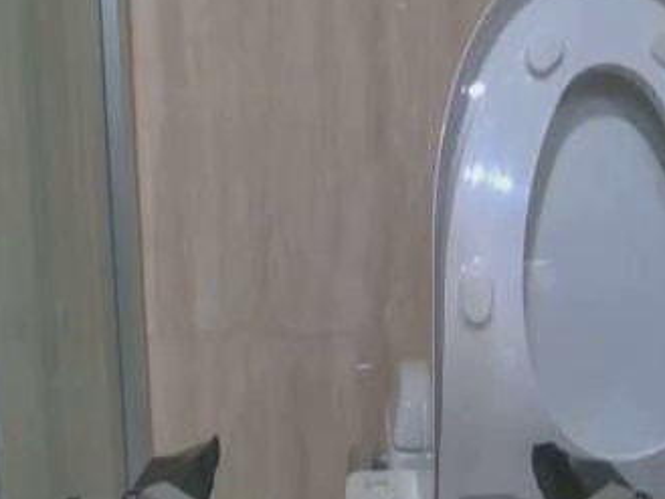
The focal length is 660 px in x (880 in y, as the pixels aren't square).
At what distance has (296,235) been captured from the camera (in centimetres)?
101.2

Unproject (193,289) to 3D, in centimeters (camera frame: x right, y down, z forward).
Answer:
(-21.6, 4.6, 102.5)

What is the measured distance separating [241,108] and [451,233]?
1.444 feet

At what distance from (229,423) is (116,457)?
171 millimetres

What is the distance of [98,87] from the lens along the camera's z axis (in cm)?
94.0

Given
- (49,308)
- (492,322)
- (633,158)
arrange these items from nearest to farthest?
(492,322)
(633,158)
(49,308)

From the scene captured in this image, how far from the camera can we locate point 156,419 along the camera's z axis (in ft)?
3.457

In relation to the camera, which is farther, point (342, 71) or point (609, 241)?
point (342, 71)

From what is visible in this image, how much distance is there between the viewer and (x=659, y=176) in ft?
2.312

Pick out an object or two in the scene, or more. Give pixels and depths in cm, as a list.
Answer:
- lid (629,207): 71.1 cm

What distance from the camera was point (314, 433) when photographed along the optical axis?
104.2 cm

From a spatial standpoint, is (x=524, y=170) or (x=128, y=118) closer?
(x=524, y=170)

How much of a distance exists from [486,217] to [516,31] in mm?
160

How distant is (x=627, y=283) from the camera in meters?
0.714

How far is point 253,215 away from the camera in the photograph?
1009mm

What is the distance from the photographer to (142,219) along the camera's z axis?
1016 mm

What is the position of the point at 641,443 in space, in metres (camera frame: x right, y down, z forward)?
(0.348, 0.164, 0.726)

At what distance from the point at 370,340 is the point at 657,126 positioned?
49.0 cm
